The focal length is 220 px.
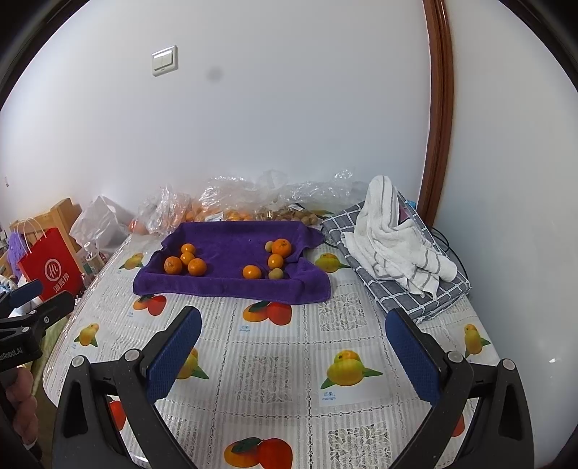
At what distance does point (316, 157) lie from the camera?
1.924ft

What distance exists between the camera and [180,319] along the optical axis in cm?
9.2

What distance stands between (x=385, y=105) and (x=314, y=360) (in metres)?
0.634

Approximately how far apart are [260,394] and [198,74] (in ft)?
2.417

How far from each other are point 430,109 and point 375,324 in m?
0.617

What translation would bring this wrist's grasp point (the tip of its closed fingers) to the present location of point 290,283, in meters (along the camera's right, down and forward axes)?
(-0.007, 0.027, 0.244)

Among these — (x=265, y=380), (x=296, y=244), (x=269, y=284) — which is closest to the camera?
(x=265, y=380)

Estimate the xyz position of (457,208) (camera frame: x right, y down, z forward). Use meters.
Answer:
(0.456, -0.103, 0.493)

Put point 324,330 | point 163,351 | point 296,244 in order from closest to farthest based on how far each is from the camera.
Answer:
point 163,351 → point 324,330 → point 296,244

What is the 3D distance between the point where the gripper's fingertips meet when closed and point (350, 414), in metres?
0.210

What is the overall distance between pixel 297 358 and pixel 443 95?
731 mm

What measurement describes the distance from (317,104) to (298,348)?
0.566 m

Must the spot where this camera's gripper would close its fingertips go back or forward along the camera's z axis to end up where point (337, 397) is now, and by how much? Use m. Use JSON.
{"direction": "forward", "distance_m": 0.109}

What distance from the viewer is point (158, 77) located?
42.7 centimetres

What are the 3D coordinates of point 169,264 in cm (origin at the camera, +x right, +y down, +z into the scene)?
(-25.9, 4.1, 41.1)

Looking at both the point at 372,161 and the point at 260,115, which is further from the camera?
the point at 372,161

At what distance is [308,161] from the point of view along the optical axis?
59.3 centimetres

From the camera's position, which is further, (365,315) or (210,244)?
(210,244)

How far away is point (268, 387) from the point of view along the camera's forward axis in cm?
25.4

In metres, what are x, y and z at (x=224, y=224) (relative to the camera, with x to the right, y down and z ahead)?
(-0.176, -0.053, 0.542)

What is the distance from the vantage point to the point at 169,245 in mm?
478

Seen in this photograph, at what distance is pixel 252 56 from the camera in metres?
0.422

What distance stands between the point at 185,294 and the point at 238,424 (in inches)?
10.59

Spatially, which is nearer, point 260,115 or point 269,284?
point 269,284

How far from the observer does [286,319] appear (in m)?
0.354

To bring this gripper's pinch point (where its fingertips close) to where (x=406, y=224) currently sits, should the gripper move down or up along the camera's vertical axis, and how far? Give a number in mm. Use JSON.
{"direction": "up", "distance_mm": 77}

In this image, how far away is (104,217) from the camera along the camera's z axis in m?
0.547
